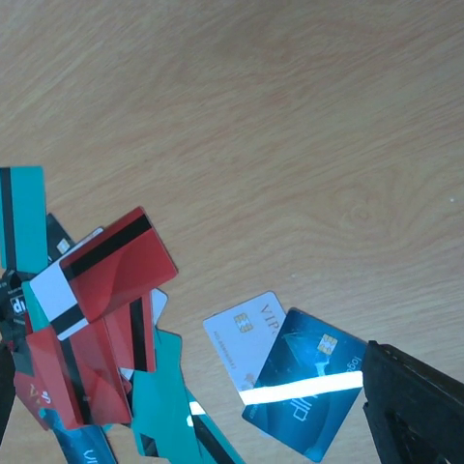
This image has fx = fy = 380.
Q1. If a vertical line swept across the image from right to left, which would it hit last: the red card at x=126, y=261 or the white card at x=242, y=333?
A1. The red card

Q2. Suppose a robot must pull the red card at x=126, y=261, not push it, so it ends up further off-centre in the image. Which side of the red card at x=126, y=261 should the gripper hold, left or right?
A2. Left

